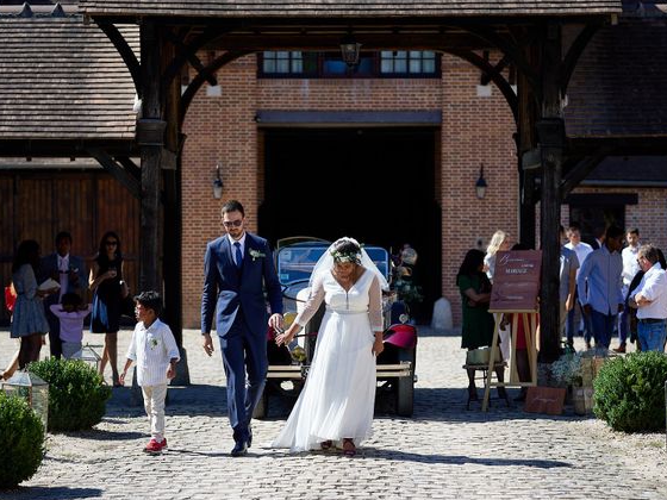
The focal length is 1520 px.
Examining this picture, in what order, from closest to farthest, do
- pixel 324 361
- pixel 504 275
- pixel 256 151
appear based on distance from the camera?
pixel 324 361 → pixel 504 275 → pixel 256 151

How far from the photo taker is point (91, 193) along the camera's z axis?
3274 cm

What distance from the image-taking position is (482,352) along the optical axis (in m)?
16.7

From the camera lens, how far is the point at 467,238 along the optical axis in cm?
3199

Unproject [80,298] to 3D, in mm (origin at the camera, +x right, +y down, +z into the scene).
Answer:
(-3061, 584, 18427)

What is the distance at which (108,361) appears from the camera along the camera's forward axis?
818 inches

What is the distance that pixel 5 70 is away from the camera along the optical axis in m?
18.9

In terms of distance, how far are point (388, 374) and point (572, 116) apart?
15.1 ft

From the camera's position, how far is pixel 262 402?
15.6 metres

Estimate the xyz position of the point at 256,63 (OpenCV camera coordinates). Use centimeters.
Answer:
(-161, -390, 3188)

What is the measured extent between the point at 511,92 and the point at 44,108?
651 centimetres

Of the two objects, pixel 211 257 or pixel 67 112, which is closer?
pixel 211 257

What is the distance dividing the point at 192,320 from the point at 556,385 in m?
16.2

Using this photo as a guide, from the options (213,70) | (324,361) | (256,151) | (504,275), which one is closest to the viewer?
(324,361)

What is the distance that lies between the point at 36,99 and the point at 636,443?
27.9 ft

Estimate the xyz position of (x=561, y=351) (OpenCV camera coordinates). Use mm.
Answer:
(2583, 1153, 17240)

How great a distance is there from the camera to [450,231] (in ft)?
105

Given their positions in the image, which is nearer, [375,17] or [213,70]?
[375,17]

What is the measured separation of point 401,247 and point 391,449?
2114 cm

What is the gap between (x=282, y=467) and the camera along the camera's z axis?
11.8 meters

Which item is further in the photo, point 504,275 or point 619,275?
point 619,275

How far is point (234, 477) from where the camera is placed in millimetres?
11339

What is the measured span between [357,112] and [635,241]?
9219 mm
